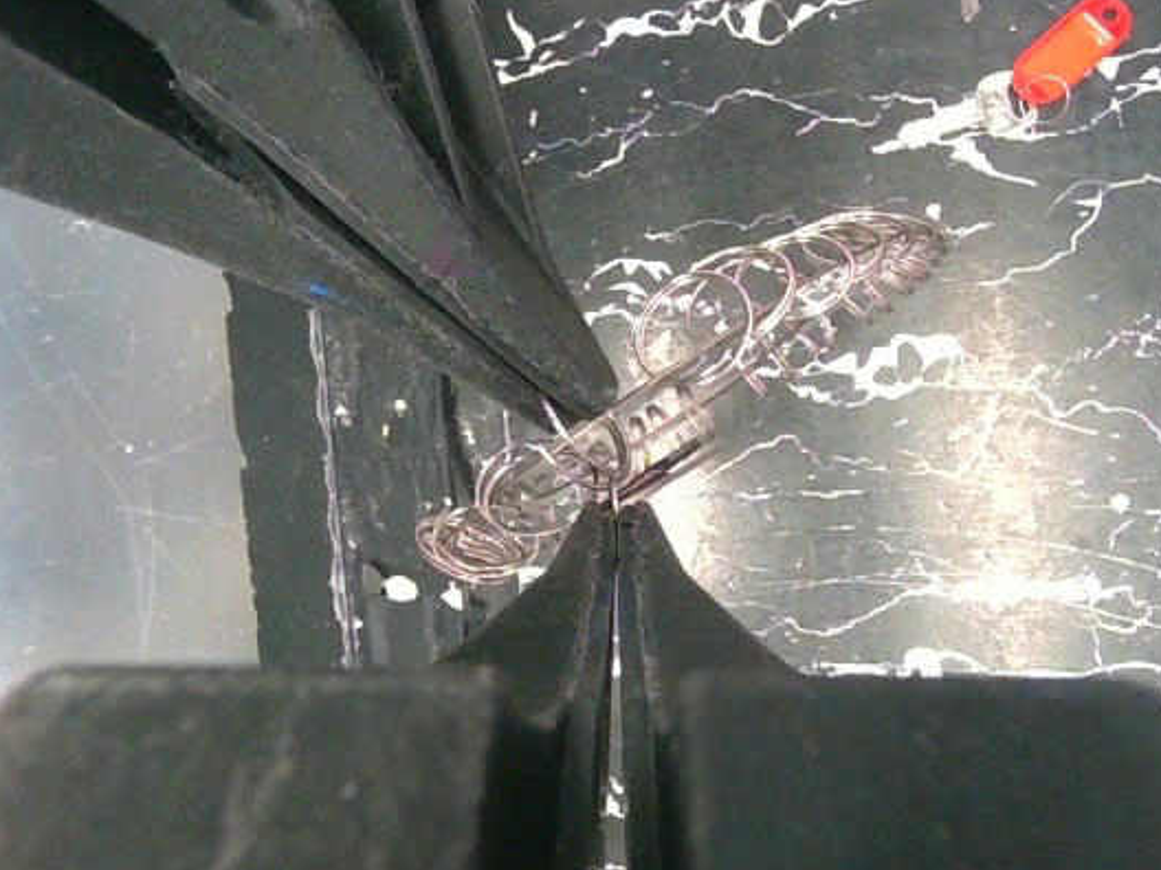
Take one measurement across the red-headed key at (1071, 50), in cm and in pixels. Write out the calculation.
True size ~ 2.4 cm
Opposite edges: (1050, 28), (1092, 73)
Size in the image = sqrt((1092 - 1050)**2 + (73 - 28)**2) = 62 px
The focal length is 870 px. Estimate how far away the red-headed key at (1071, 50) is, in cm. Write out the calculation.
Depth = focal length * true size / size in the image = 870 * 2.4 / 62 = 33.7 cm
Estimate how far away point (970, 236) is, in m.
0.347
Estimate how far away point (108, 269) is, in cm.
46.7
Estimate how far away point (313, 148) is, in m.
0.105
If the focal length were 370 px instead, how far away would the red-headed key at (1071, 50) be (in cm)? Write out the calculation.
Depth = focal length * true size / size in the image = 370 * 2.4 / 62 = 14.3 cm
